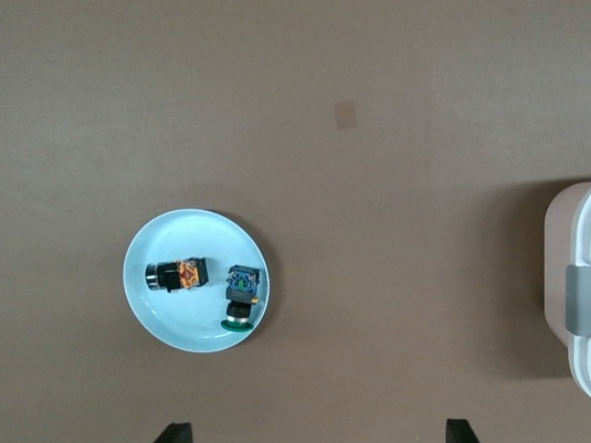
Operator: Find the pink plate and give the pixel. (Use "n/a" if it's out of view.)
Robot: n/a
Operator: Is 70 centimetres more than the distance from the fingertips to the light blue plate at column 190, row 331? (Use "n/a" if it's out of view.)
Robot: Yes.
